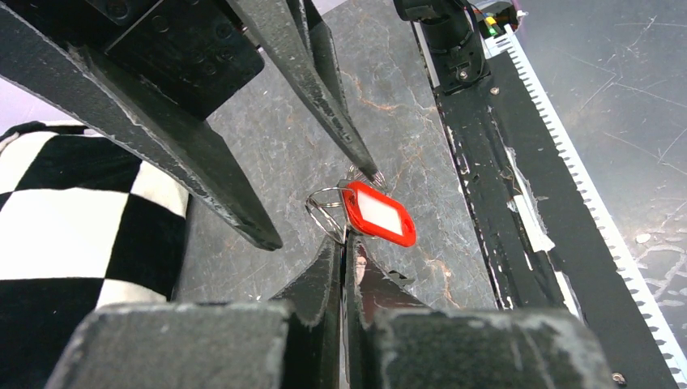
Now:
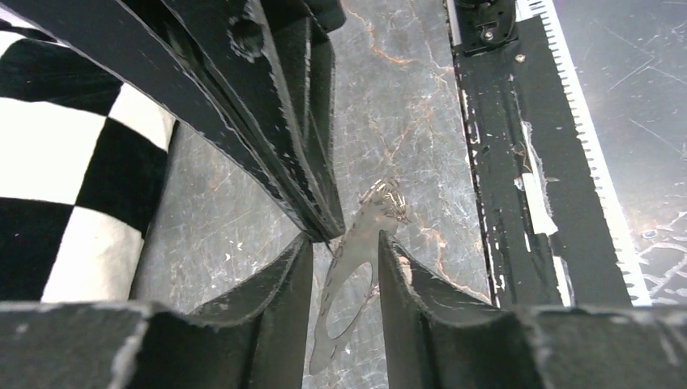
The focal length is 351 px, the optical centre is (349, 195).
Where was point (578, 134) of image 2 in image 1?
[560, 153]
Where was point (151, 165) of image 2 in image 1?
[170, 232]
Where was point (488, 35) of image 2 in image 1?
[463, 74]
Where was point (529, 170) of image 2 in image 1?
[519, 192]
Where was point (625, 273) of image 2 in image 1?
[626, 280]
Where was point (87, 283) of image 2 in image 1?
hidden
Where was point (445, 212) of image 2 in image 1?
[446, 242]
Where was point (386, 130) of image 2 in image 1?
[382, 172]
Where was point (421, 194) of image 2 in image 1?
[422, 227]
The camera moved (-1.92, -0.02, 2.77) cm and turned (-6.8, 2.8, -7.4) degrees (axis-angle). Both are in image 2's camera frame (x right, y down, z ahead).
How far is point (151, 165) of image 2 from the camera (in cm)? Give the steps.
In image 1: (170, 232)
Lens distortion: small
Corrected for the turn = (170, 232) rotated by (6.8, -2.8, 7.4) degrees = (147, 166)
Parallax in x = 147 - 151 = -4 px, too small to triangulate
Depth ≈ 58.5 cm
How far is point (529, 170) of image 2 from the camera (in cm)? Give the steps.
In image 1: (519, 192)
Lens distortion: small
Corrected for the turn = (519, 192) rotated by (6.8, -2.8, 7.4) degrees = (501, 171)
Parallax in x = 501 - 529 = -28 px
Pixels from centre = 501 - 349 = 152 px
Depth = (focal length × move right - pixels from centre × move ahead) / parallax = (351 × (-1.92) - 152 × 2.77) / (-28) = (-673.92 - 421.04) / (-28) = -1094.96 / (-28) = 39.1 cm
